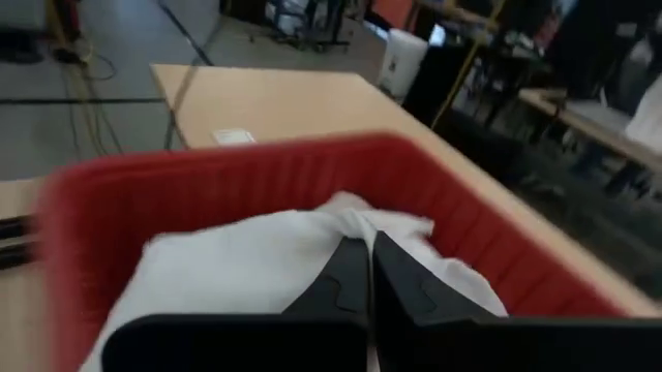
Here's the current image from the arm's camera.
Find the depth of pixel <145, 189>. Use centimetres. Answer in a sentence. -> Pixel <145, 189> lies at roughly 32.9cm from the camera.
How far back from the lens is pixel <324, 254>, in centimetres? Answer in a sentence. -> The camera depth at pixel <324, 254> is 11.0cm.
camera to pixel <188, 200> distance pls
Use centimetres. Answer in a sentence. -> The range from the camera to pixel <188, 200> is 36.2cm.
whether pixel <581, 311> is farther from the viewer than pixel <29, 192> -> no
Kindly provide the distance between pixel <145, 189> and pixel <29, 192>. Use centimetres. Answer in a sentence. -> distance from pixel <145, 189> to pixel <29, 192> is roughly 36.9cm
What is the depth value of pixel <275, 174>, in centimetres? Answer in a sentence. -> Pixel <275, 174> sits 41.7cm from the camera.
